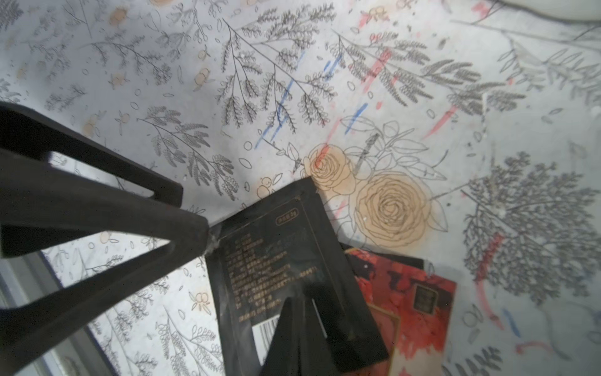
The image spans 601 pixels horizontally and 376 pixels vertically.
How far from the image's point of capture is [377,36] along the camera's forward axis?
132 millimetres

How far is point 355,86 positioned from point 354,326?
123 millimetres

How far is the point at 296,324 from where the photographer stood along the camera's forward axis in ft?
0.247

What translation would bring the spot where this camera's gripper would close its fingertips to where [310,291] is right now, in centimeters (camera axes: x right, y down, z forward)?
(0.6, -0.3, 0.9)

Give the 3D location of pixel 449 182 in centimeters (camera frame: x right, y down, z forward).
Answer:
(7.9, -0.2, 10.9)

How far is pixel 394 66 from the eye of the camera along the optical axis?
12.7 centimetres

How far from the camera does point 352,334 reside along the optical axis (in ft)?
0.308

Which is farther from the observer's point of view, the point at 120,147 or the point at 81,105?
the point at 81,105

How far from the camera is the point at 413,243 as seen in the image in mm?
108

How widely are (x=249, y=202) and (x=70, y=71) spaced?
23.3 centimetres

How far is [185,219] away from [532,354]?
15.8 cm

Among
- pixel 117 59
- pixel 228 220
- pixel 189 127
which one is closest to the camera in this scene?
pixel 228 220

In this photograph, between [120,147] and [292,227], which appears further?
[120,147]

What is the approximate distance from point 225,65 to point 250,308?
0.156 meters

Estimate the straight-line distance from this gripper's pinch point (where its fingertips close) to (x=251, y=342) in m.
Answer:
0.039

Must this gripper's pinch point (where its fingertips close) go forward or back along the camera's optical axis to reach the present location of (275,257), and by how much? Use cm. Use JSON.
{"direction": "forward", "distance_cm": 2.1}

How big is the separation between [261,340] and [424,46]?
178 mm

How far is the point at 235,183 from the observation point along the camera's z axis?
140mm

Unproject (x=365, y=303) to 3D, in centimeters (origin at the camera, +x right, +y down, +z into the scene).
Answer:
(3.1, 4.9, 9.6)

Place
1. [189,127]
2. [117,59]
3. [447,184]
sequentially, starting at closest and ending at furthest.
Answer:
1. [447,184]
2. [189,127]
3. [117,59]

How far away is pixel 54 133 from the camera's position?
0.321 ft

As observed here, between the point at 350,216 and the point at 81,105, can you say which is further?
the point at 81,105

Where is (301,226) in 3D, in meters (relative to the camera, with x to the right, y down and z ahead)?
(0.002, 0.020, 0.117)

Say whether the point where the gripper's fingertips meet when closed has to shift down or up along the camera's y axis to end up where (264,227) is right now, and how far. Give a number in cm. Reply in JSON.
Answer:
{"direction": "up", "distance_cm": 2.9}

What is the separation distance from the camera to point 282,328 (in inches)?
2.87

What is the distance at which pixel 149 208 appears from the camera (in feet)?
0.256

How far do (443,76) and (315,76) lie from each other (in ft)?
0.244
